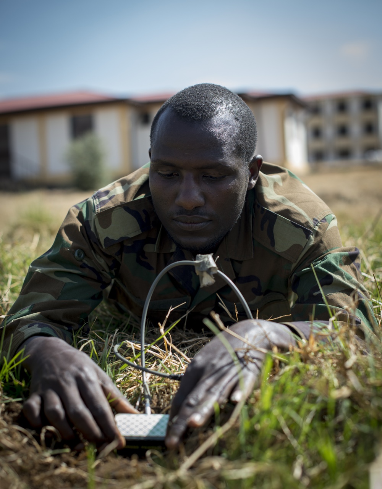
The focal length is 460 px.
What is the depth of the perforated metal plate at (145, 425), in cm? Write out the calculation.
Edges: (116, 425), (167, 425)
Real span ≈ 17.1 cm
Apparent span = 167 - 116 = 51 px
Depth = focal length · real span / apparent span = 460 · 17.1 / 51 = 154.2 cm
